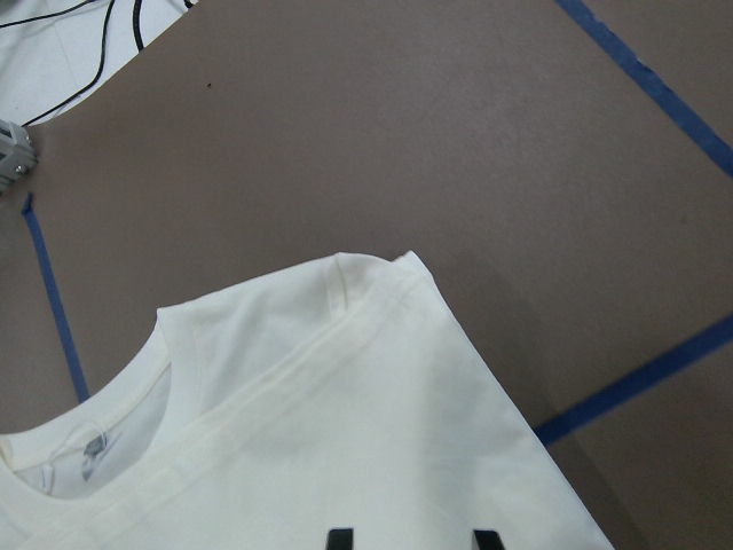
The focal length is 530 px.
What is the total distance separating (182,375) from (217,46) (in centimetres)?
24.4

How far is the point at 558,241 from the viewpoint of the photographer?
27.5 centimetres

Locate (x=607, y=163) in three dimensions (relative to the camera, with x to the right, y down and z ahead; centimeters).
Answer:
(12.4, -5.7, 27.5)

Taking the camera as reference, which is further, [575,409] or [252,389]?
[252,389]

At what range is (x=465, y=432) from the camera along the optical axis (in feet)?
0.87

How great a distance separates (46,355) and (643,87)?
42.5cm

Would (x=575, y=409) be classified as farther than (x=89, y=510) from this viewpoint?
No

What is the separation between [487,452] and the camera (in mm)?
260

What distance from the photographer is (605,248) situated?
266 millimetres

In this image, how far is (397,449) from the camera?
277 mm

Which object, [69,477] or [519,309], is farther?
[69,477]

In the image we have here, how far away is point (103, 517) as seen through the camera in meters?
0.34

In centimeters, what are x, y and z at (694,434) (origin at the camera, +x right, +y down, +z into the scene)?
(14.4, 7.1, 23.3)

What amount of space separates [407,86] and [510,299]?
0.15 meters

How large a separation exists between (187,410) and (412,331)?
0.15m

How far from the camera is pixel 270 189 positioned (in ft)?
1.15

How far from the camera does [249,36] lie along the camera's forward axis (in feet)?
1.28

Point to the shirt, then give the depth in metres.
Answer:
(344, 435), 0.290 metres
